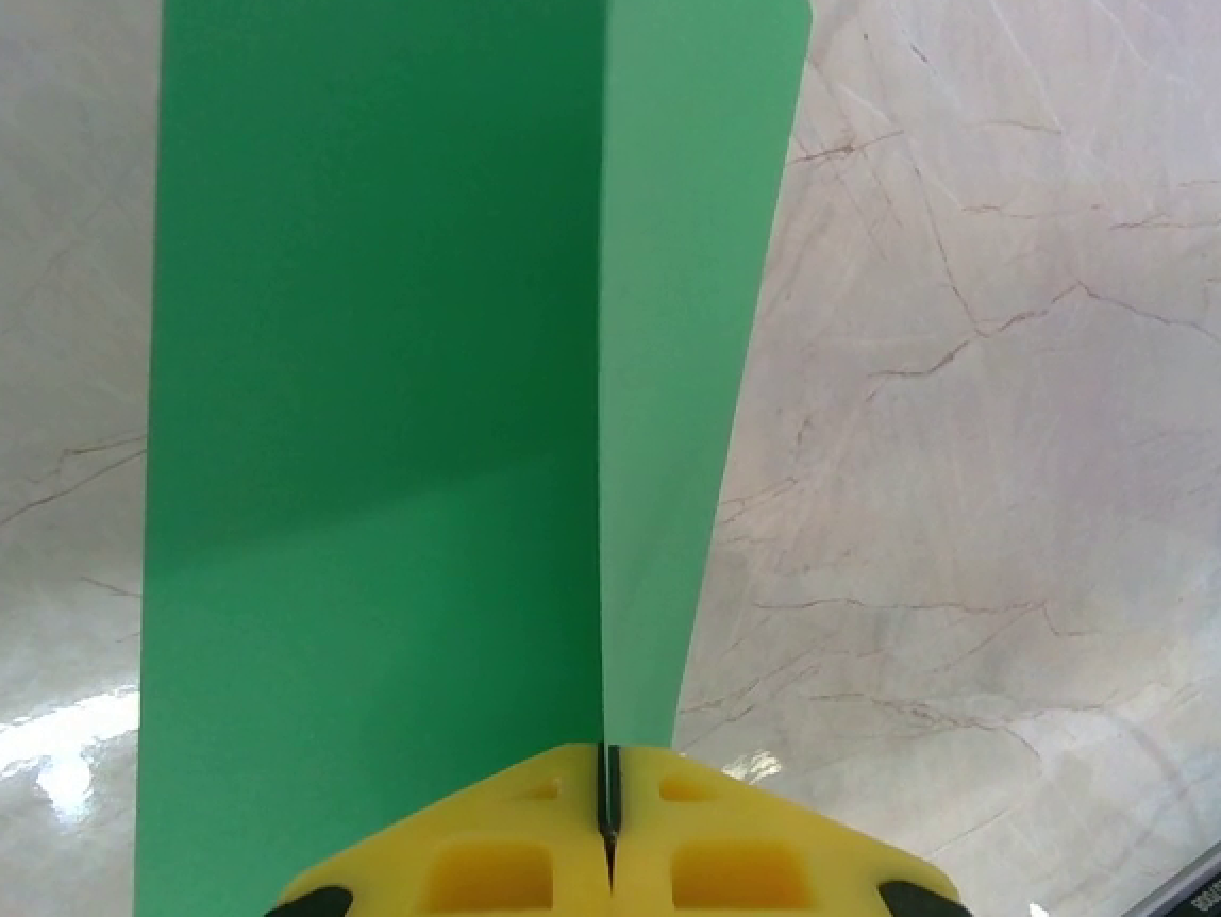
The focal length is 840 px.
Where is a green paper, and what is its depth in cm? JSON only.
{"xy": [411, 154], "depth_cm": 11.4}
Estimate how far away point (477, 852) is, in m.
0.070
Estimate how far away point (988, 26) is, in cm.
16.0
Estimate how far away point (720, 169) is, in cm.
13.9
